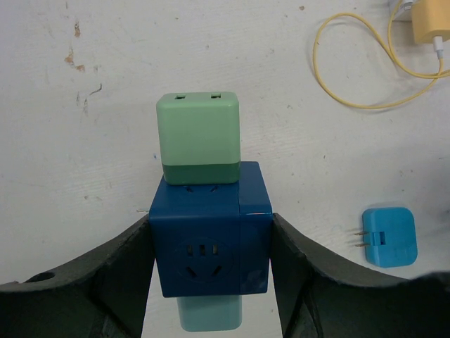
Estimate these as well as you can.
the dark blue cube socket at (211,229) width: 2.2 inches
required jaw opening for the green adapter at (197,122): 1.5 inches
